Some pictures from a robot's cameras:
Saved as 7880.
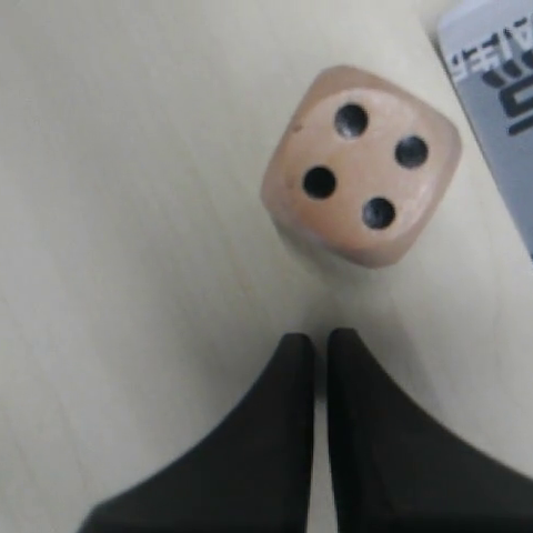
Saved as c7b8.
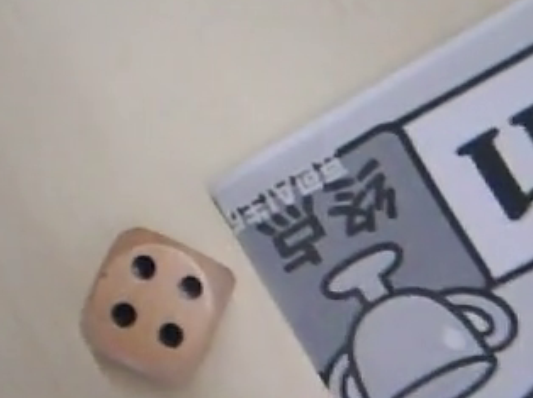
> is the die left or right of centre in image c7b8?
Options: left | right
left
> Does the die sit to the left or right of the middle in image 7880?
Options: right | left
right
